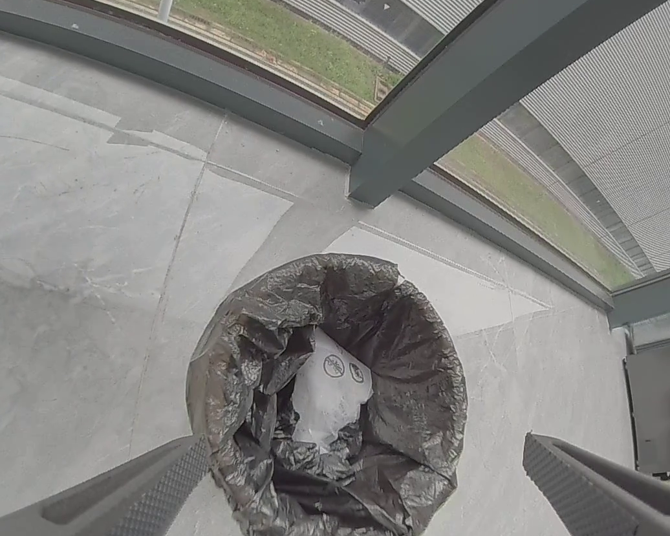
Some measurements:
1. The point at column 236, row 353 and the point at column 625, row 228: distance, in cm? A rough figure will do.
approx. 119 cm
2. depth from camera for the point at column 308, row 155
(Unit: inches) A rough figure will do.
approx. 25 in
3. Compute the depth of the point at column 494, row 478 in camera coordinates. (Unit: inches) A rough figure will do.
approx. 23 in
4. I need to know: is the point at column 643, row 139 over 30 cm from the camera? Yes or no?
yes
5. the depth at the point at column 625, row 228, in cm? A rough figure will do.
approx. 85 cm
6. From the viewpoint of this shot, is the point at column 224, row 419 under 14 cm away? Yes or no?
no
